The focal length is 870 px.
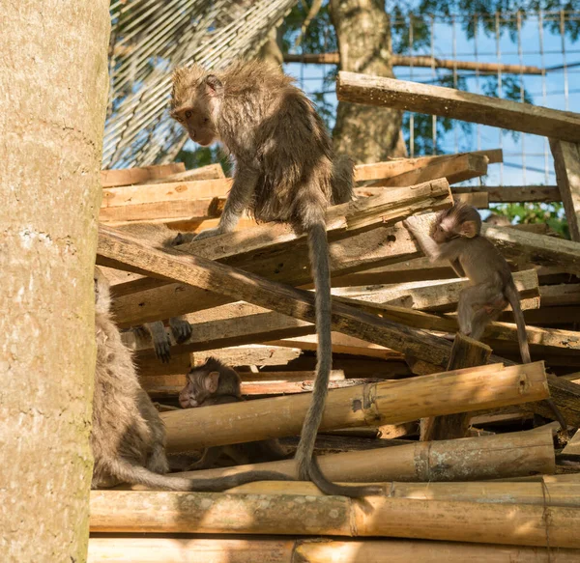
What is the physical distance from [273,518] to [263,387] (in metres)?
2.57

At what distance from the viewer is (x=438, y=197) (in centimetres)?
504

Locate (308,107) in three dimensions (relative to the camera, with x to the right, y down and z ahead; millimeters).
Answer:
(141, -1306, 6562)

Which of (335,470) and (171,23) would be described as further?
(171,23)

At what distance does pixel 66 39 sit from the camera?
3119mm

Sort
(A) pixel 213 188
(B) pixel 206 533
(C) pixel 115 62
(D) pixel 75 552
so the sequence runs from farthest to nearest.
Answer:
(C) pixel 115 62 > (A) pixel 213 188 > (B) pixel 206 533 > (D) pixel 75 552

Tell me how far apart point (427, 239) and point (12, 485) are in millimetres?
4246

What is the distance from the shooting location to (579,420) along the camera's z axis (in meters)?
6.17

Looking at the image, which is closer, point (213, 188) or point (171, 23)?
point (213, 188)

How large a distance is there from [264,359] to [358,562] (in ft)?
10.0

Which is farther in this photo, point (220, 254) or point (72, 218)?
point (220, 254)

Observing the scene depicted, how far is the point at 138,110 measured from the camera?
9406 millimetres

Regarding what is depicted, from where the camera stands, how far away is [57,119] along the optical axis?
307 cm

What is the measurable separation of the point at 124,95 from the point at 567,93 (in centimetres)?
707

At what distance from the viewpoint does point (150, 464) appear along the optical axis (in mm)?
5051

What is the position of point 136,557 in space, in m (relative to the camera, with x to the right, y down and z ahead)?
(-0.75, 1.36, 4.31)

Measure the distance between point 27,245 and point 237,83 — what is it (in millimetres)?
4085

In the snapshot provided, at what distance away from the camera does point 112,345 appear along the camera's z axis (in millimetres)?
5137

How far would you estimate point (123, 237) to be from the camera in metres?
5.21

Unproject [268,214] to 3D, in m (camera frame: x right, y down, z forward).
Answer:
(-0.16, -0.48, 6.34)

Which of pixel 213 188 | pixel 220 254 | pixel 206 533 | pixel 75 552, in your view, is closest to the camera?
pixel 75 552

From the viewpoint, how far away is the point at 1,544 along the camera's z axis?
274cm

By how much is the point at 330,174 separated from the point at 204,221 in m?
1.40
